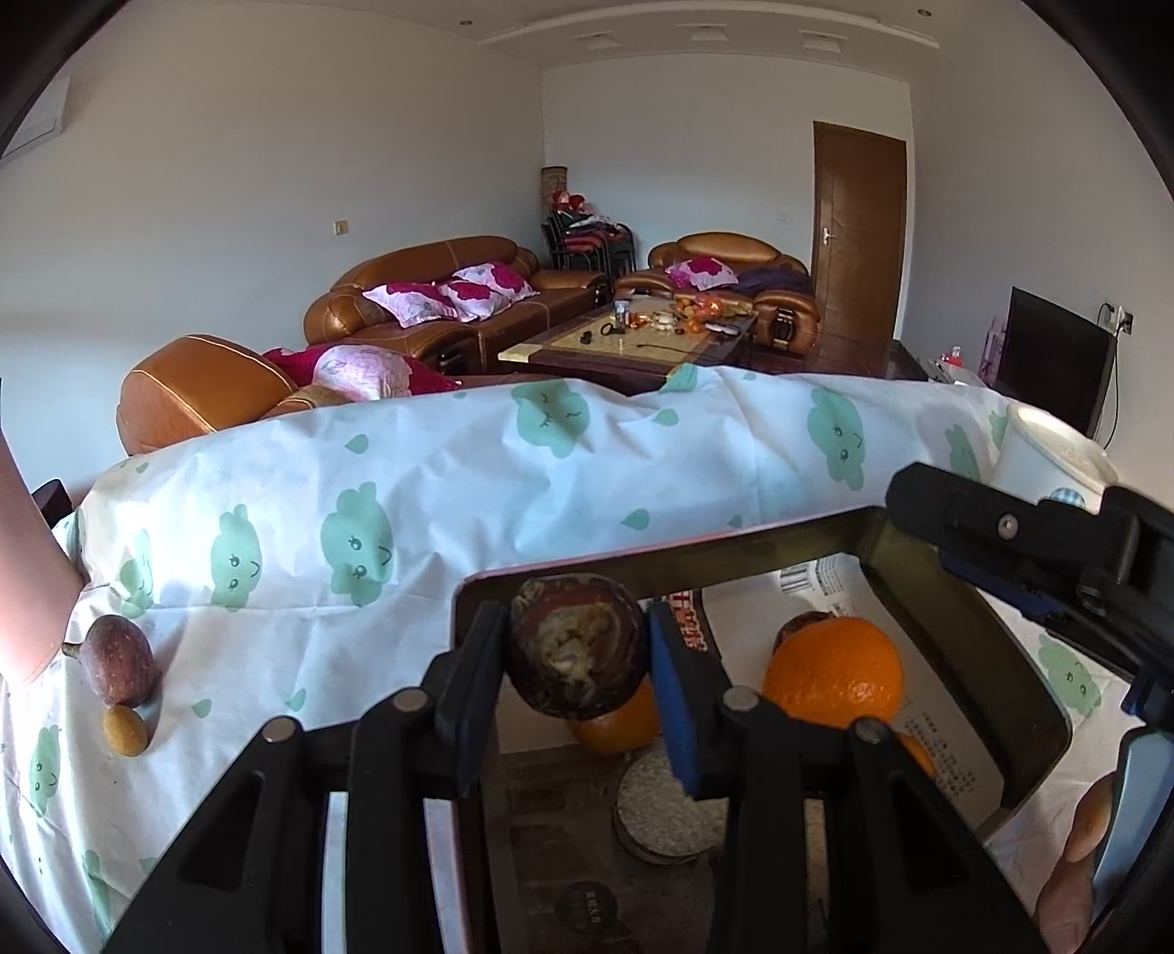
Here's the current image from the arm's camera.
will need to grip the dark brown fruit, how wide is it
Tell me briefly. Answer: Something like 3.5 cm.
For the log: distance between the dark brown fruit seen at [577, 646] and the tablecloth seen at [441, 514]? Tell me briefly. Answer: They're about 14.4 cm apart.
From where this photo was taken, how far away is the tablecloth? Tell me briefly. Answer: 22.3 cm or so.
